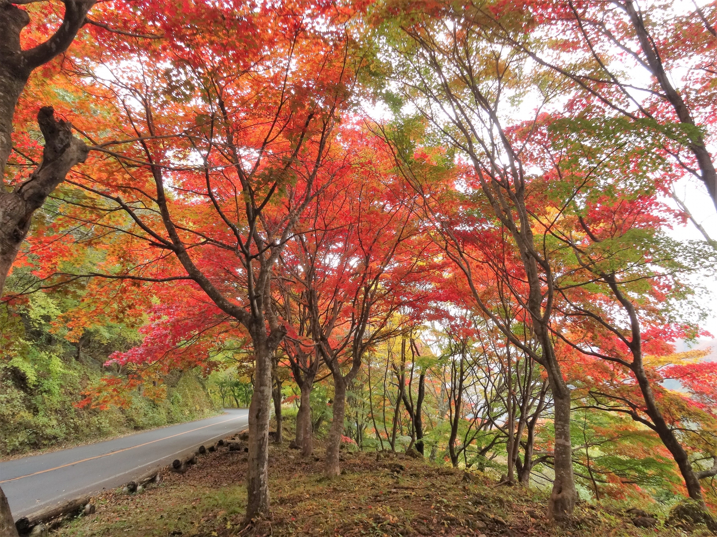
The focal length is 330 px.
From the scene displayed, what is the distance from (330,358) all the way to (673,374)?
9.01 m

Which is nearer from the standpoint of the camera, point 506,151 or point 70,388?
point 506,151

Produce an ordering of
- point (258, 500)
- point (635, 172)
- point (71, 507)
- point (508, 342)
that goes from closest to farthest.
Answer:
point (635, 172) < point (258, 500) < point (71, 507) < point (508, 342)

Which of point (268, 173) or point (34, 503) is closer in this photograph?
point (268, 173)

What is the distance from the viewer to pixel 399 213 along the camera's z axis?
8859 mm

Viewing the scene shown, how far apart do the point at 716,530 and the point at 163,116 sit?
35.2 feet

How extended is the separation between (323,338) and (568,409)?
4.90 meters

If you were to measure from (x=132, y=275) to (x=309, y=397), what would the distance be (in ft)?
19.6

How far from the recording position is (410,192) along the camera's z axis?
8.12 metres

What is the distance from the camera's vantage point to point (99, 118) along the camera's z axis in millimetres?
5848

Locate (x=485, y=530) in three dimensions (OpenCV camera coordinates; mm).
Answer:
(1800, 3714, 4660)

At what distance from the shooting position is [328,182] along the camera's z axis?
6.82 metres

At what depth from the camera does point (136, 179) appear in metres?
5.72

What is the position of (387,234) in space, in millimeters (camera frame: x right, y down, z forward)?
(755, -870, 8477)

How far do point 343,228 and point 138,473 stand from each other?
9.57 metres

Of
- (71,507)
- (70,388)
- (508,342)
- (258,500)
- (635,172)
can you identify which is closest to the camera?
(635,172)

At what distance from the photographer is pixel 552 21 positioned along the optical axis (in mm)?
5410

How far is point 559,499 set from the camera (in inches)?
184

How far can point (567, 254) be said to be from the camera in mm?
7352

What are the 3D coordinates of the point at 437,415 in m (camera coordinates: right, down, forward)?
(4.28, 7.92, 17.73)

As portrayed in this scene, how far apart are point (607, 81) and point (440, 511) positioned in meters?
7.18

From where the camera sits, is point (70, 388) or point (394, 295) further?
point (70, 388)

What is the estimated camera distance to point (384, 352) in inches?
683
